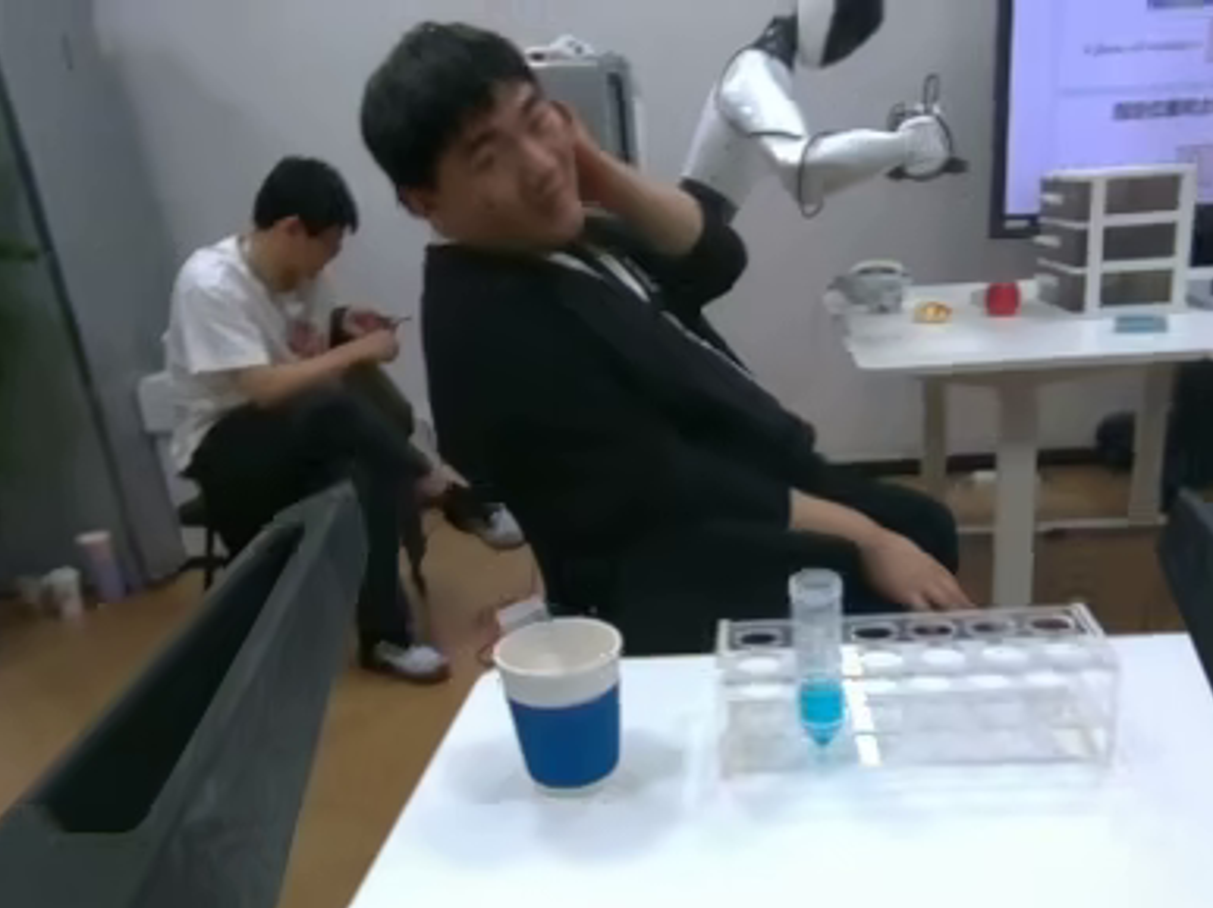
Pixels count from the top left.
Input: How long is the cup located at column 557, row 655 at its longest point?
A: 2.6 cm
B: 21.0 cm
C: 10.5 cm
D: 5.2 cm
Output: C
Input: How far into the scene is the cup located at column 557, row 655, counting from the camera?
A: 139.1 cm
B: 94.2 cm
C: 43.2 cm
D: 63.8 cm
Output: D
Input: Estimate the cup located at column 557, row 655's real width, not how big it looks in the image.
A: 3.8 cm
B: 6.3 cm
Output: B
